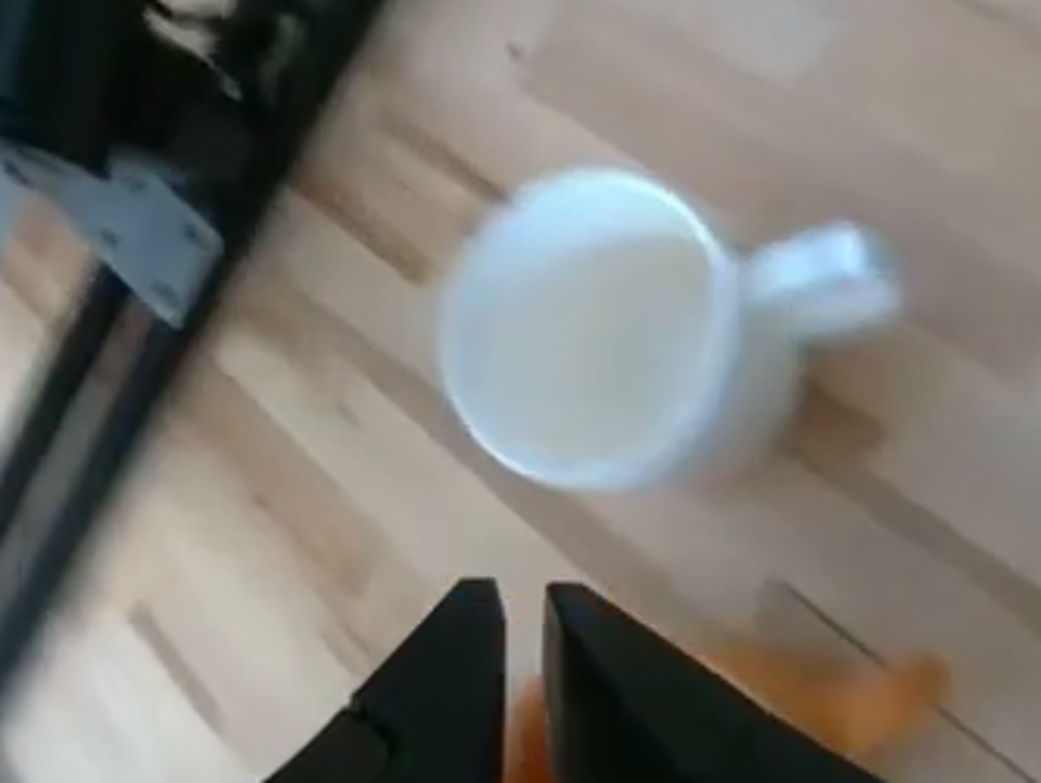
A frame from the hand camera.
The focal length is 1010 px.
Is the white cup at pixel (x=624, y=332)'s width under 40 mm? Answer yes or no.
no

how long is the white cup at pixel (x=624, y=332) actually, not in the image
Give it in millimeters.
about 110 mm

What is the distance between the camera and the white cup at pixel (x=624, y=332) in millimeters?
about 273 mm

